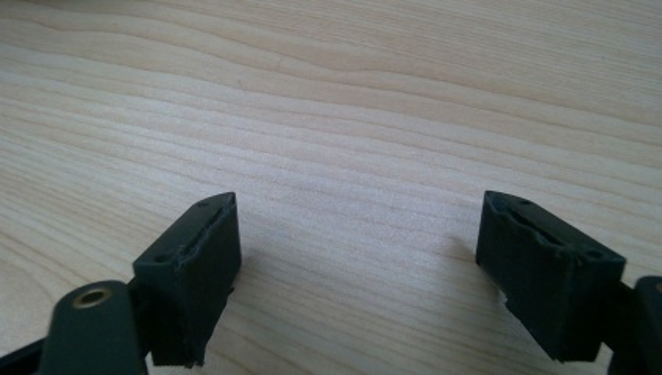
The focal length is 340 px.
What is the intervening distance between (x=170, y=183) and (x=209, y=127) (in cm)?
2.6

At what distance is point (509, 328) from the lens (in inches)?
3.66

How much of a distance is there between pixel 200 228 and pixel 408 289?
0.062 m

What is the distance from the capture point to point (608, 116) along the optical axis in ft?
0.433

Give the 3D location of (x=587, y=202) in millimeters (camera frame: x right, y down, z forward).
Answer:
(86, 5, 113)

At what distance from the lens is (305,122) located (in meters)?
0.129

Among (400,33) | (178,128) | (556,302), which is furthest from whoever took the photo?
(400,33)

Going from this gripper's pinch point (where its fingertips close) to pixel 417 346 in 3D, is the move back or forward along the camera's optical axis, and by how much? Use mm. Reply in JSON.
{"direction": "back", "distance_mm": 22}

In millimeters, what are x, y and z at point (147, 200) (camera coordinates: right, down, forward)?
(-61, 5, 112)

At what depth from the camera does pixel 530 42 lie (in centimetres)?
15.3

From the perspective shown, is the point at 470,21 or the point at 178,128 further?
the point at 470,21

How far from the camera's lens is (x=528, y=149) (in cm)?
12.4

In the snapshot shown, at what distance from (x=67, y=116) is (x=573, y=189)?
0.187 metres

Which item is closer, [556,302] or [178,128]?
[556,302]

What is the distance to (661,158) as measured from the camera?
0.122m

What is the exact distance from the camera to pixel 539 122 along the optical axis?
0.130m

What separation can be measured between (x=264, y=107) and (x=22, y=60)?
0.110m

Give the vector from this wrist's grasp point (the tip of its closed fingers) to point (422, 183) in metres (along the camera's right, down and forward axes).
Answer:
(0.023, -0.008, 0.004)

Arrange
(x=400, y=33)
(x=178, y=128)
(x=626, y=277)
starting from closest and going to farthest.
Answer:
(x=626, y=277)
(x=178, y=128)
(x=400, y=33)

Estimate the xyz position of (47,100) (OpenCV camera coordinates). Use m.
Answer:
(-0.112, -0.034, 0.134)

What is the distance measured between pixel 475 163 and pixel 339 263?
61 mm

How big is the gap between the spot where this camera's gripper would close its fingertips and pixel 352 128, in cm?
3.2

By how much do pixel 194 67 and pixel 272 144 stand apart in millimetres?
54

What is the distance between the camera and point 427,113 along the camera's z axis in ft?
0.433

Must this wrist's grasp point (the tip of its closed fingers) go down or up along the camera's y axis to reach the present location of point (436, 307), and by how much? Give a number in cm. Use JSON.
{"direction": "down", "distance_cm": 2.7}

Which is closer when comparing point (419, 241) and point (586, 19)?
point (419, 241)

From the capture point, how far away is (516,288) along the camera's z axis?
0.250 feet
